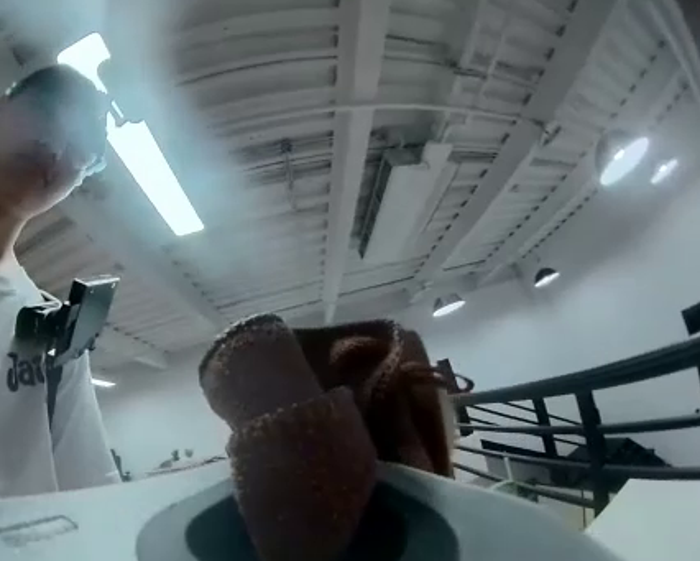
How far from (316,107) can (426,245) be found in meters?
3.097

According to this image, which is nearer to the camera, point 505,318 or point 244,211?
point 244,211

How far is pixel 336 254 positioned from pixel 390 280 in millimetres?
2152

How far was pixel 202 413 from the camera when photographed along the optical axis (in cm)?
357.3

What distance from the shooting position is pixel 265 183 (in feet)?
6.635

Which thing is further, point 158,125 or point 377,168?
point 377,168

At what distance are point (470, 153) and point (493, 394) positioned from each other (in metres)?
2.357

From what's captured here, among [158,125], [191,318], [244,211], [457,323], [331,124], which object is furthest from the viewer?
[457,323]

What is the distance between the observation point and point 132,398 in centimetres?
337.3

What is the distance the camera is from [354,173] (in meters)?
1.891

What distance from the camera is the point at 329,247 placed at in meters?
2.961

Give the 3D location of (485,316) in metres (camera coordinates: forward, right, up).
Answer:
(5.304, 3.023, -0.712)

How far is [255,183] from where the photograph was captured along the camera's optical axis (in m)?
1.975

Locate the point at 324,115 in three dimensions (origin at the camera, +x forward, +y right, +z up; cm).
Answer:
(170.5, -14.7, 120.4)

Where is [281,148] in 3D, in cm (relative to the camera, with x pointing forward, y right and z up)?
(180.0, -48.6, 102.2)

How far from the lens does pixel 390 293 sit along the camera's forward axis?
5.339 meters

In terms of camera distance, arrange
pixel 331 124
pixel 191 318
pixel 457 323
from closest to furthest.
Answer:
pixel 331 124 → pixel 191 318 → pixel 457 323

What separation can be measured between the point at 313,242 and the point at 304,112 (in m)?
1.794

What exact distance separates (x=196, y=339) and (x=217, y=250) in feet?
8.891

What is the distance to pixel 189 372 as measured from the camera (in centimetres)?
391.9

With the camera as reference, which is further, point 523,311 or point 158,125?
point 523,311

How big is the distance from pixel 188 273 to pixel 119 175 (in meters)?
1.461

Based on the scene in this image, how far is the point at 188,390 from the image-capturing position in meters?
3.733
